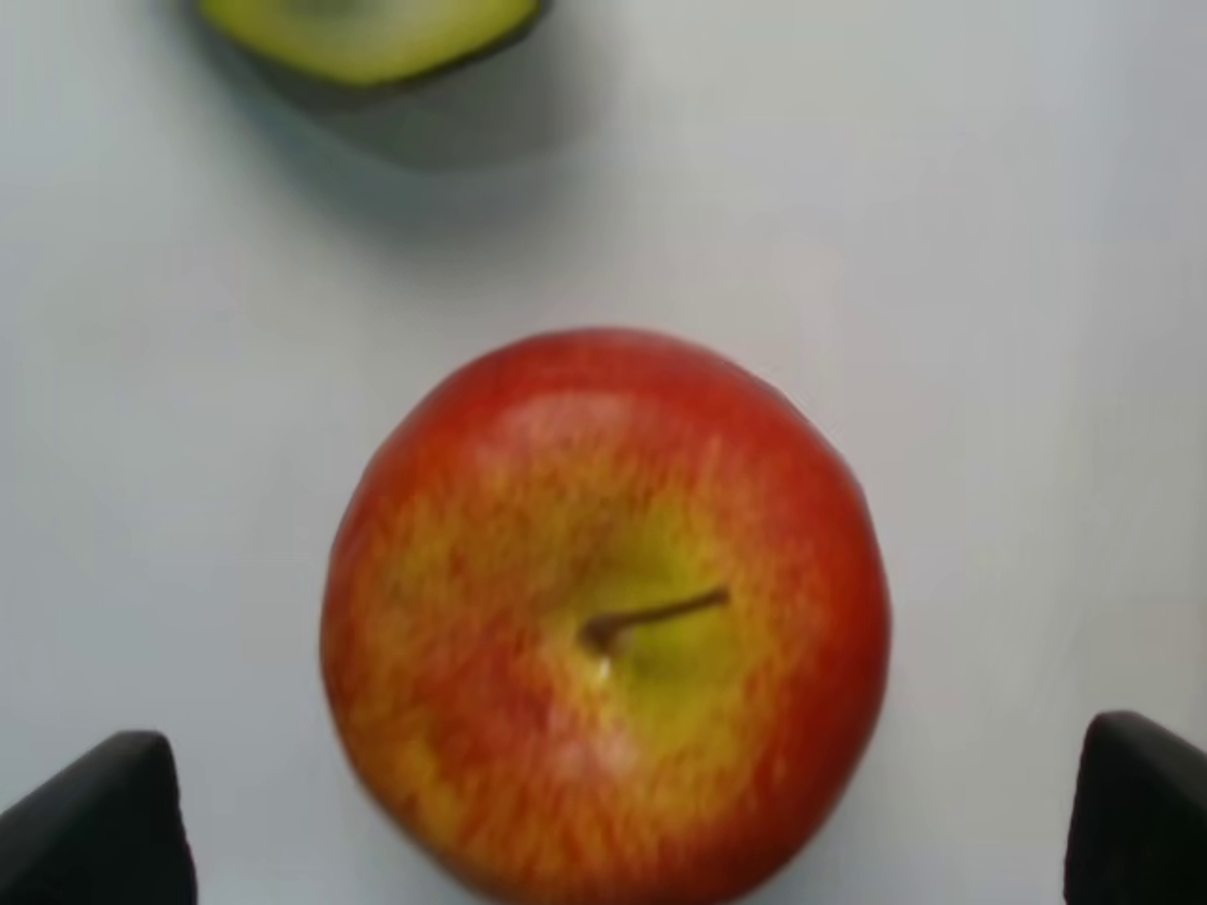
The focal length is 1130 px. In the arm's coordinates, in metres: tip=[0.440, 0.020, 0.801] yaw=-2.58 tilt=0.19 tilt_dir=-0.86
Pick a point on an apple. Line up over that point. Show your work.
Apple: pixel (604, 615)
Where the gripper would land: (641, 685)
Error right in the image ≈ -0.004 m
Error up in the image ≈ 0.007 m
Image right, in the arm's axes = (cos(yaw), sin(yaw)) = (cos(-2.58), sin(-2.58)) = (-0.846, -0.533)
Image up, in the arm's axes = (-sin(yaw), cos(yaw)) = (0.533, -0.846)
Move = error right · image right + error up · image up = -0.004 · (-0.846, -0.533) + 0.007 · (0.533, -0.846) = (0.007, -0.004) m
Target = tip + move = (0.440, 0.020) + (0.007, -0.004) = (0.447, 0.016) m
Distance to move = √(0.007² + (-0.004)²) = 0.008 m
Lined up before moving (within 0.02 m)? 0.008 < 0.02, so yes
